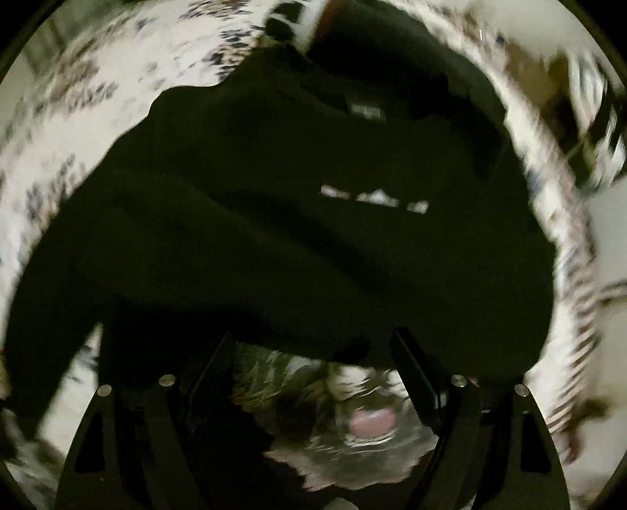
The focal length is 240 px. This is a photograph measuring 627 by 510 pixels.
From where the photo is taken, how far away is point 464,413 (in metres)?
0.05

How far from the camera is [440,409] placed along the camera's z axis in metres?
0.06

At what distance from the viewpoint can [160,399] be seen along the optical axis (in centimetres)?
6.2

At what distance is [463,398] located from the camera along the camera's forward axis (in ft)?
0.20

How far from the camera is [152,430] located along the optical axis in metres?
0.04
